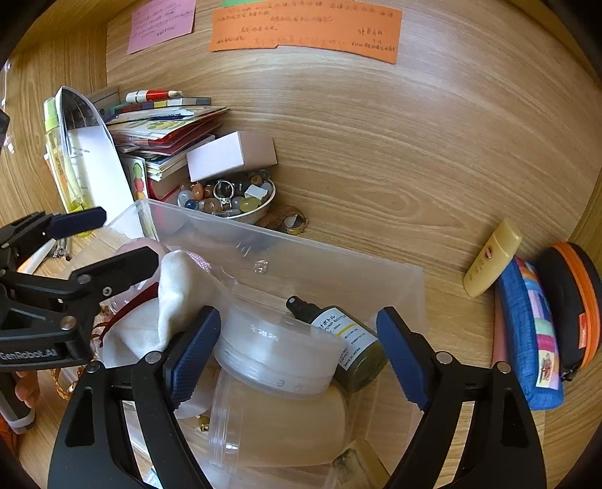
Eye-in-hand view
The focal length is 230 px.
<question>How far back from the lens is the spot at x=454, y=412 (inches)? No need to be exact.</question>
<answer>2 in</answer>
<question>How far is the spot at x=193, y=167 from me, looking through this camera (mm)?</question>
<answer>215 mm</answer>
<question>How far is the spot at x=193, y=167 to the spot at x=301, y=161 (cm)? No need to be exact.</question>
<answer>12 cm</answer>
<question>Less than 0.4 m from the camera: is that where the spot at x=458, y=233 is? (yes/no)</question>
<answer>Yes</answer>
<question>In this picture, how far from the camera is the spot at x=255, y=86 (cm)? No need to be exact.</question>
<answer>21 cm</answer>
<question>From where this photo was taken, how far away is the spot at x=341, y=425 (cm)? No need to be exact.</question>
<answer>9 cm</answer>
